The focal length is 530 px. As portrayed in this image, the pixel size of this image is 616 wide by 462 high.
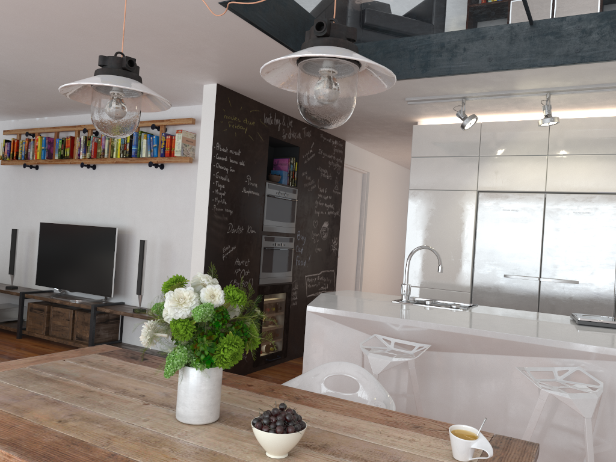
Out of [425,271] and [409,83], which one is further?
[425,271]

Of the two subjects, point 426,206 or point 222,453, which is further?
point 426,206

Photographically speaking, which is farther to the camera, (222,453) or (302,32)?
(302,32)

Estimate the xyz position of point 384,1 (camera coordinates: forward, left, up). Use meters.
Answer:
(3.33, -0.48, 1.43)

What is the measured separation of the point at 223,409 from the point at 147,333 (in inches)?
14.7

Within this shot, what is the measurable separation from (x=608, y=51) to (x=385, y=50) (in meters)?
1.46

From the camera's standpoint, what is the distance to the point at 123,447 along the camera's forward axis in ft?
4.50

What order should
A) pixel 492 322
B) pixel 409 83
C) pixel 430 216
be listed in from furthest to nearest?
pixel 430 216 → pixel 409 83 → pixel 492 322

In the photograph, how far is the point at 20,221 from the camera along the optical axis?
6.44 metres

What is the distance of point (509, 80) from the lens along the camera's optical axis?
3.76 m

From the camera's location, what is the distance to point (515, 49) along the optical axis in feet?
11.5

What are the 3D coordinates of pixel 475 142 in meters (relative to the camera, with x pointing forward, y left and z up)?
(4.81, -1.51, 0.80)

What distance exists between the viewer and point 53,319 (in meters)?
5.58

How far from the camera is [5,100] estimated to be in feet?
18.1

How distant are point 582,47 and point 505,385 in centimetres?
212

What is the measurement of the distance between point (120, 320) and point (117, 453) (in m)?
4.48

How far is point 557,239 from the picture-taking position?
446cm

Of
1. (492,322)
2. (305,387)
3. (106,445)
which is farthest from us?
(492,322)

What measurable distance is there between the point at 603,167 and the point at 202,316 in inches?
156

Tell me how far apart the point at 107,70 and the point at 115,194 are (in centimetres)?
410

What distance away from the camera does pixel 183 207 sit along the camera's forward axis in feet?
17.0

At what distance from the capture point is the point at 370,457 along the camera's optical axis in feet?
4.64

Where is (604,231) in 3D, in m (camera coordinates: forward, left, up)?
(4.29, -2.38, 0.00)
